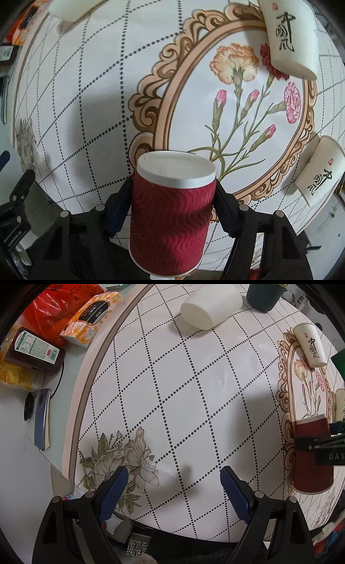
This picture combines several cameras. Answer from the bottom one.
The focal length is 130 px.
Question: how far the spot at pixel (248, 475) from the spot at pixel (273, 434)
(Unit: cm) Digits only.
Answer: 7.6

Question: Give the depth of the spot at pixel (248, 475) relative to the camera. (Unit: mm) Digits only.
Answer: 168

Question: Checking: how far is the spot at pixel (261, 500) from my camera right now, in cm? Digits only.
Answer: 5.6

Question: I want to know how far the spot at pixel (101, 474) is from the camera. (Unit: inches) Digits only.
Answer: 7.7

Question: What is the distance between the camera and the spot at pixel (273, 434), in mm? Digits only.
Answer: 163

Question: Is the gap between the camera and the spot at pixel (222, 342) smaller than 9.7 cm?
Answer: No

